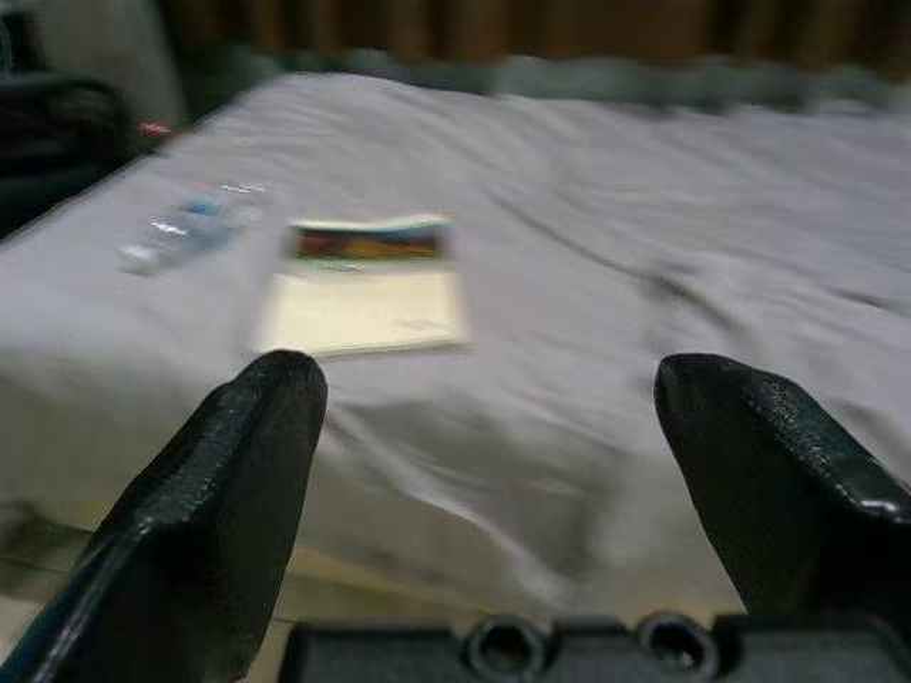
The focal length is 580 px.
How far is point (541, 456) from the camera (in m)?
0.504
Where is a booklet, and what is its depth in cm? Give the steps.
Position in the image: (367, 285)
Endpoints: (271, 289), (459, 282)
Apparent size = sqrt((459 - 271)^2 + (289 - 282)^2) = 188 px
Physical size ≈ 20.7 cm
Depth = focal length * physical size / apparent size = 580 * 20.7 / 188 = 63.9 cm
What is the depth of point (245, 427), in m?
0.071
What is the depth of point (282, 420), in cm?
7.8
